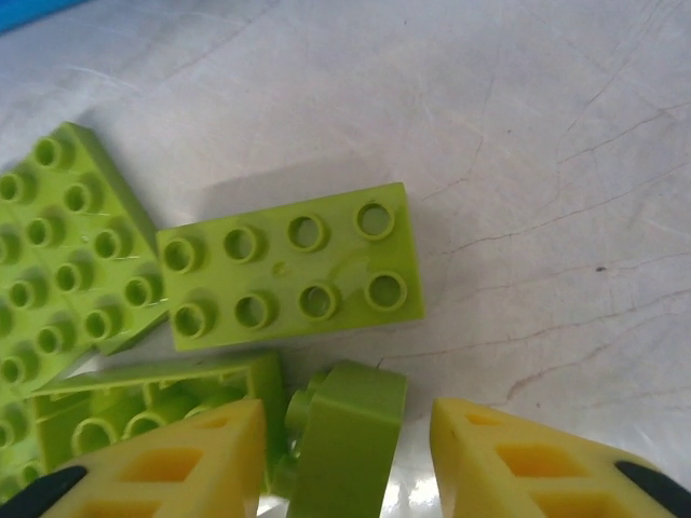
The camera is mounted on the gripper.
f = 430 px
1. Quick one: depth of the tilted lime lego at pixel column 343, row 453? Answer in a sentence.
The distance from the camera to the tilted lime lego at pixel column 343, row 453 is 8.4 centimeters.
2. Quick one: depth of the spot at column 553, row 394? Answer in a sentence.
The distance from the camera to the spot at column 553, row 394 is 10.9 centimeters.
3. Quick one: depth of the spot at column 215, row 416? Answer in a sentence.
The distance from the camera to the spot at column 215, row 416 is 8.1 centimeters.
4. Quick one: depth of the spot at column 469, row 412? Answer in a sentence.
The distance from the camera to the spot at column 469, row 412 is 8.1 centimeters.
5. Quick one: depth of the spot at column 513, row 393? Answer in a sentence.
The distance from the camera to the spot at column 513, row 393 is 11.1 centimeters.
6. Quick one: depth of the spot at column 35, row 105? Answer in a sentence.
The distance from the camera to the spot at column 35, row 105 is 13.5 centimeters.
